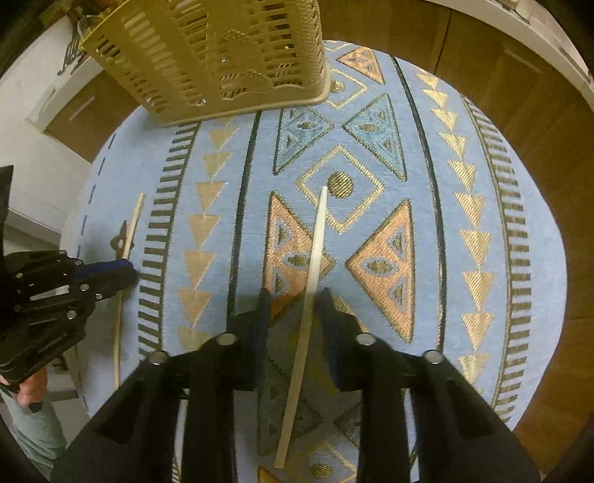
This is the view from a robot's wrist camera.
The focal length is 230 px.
Query: At what distance from the camera does the tan basket near column 222, row 63 appear?
Result: 4.8 inches.
Query: Is the round table near column 464, row 260 or is the surface at column 202, row 197 the farther one from the camera?
Result: The surface at column 202, row 197.
Query: From the camera, how far is the pale chopstick near column 315, row 252?
Result: 5.4 inches.
Query: Give me the depth of the surface at column 217, row 286.
Result: 5.6 inches.
Query: How distant is the pale chopstick near column 315, row 252 from the tan basket near column 222, row 63?
Result: 5.9 inches.
Query: Tell me whether the surface at column 159, row 337 is closer to the camera than the surface at column 193, row 135. (yes/no)
Result: Yes.
Query: What is the distance between the camera and the surface at column 127, row 90?
Result: 5.3 inches.
